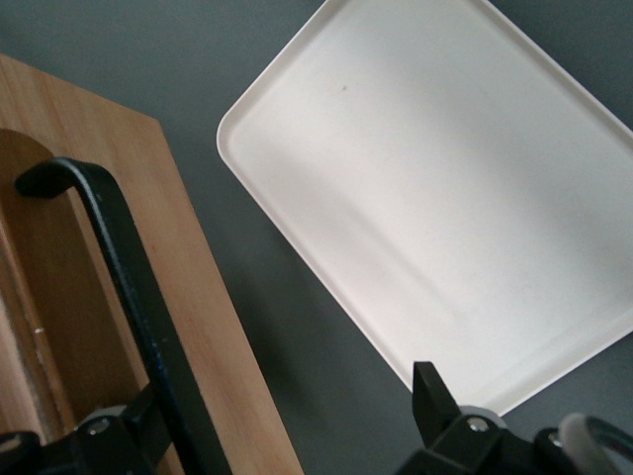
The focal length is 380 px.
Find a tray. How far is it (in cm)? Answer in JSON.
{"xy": [445, 177], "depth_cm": 33.2}
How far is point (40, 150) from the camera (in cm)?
15.4
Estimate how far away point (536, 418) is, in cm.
31.9
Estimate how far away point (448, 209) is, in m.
0.33
